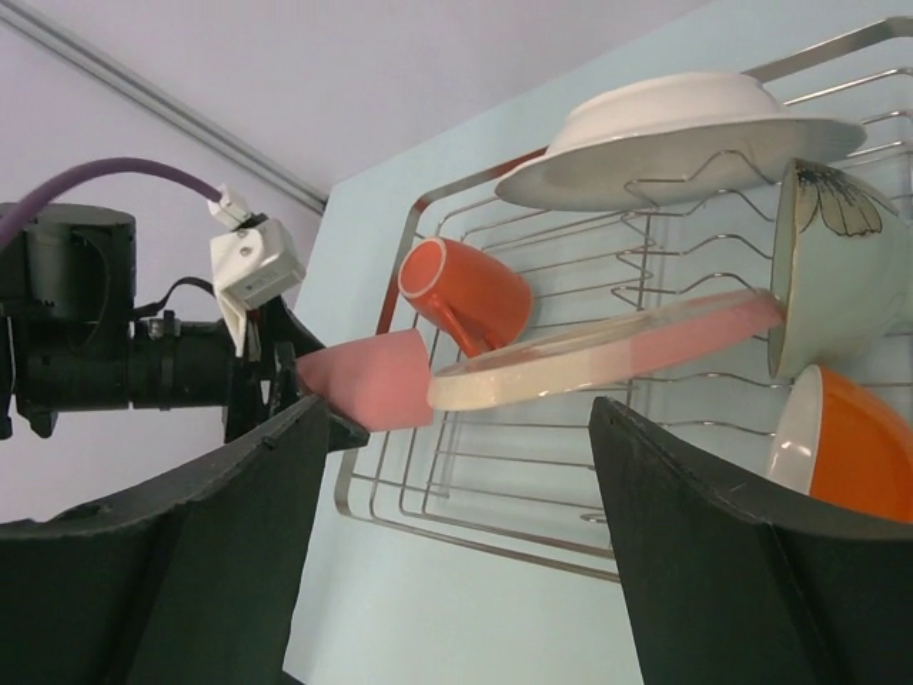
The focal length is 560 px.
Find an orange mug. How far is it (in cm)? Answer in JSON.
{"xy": [464, 293], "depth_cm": 45.1}
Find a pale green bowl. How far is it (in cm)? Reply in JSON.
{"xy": [828, 264], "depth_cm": 25.7}
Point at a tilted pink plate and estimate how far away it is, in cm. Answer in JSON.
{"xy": [614, 350], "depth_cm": 24.1}
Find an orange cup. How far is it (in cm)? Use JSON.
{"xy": [849, 443], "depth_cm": 22.9}
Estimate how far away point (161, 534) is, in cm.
6.8
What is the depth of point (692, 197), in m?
0.404
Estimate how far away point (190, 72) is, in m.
0.724
